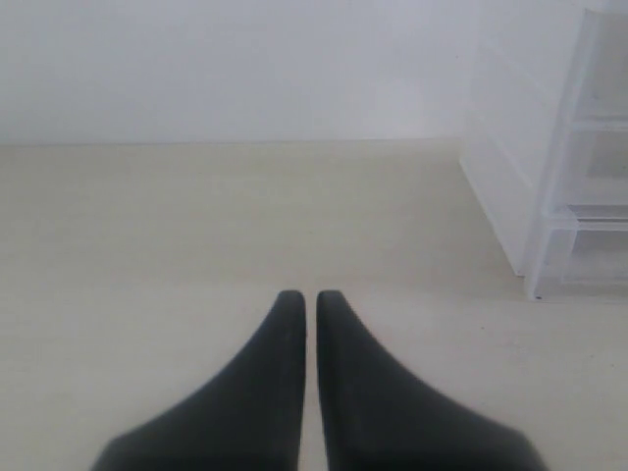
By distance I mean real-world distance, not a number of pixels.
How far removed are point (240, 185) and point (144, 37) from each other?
0.611ft

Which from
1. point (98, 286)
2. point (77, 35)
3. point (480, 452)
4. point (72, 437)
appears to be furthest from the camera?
point (77, 35)

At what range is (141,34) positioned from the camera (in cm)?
50.3

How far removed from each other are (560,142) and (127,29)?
0.424 m

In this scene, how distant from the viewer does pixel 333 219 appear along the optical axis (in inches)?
16.88

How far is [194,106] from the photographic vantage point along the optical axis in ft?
1.780

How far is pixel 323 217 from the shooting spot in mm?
432

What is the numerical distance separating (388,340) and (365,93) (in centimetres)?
30.8

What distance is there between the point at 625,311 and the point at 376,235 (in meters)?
0.181

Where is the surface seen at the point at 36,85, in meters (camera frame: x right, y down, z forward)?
(-0.301, -0.140, 0.533)

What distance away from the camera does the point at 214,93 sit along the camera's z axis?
53.4 cm

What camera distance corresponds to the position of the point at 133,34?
1.650 feet

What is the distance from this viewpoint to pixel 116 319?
333 millimetres

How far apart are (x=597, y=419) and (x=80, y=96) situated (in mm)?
548

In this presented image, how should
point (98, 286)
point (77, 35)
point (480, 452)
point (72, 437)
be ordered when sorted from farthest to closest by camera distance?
point (77, 35)
point (98, 286)
point (72, 437)
point (480, 452)

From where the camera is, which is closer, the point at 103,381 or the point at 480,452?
the point at 480,452

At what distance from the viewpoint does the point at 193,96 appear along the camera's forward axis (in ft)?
1.760

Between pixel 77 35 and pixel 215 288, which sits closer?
pixel 215 288

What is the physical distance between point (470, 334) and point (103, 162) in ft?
1.381

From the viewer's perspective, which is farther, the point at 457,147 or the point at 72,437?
the point at 457,147

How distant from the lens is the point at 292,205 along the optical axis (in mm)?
451

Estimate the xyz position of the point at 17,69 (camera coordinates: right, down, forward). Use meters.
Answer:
(-0.316, -0.155, 0.524)

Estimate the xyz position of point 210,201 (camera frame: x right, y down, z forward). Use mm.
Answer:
(-97, -11, 460)
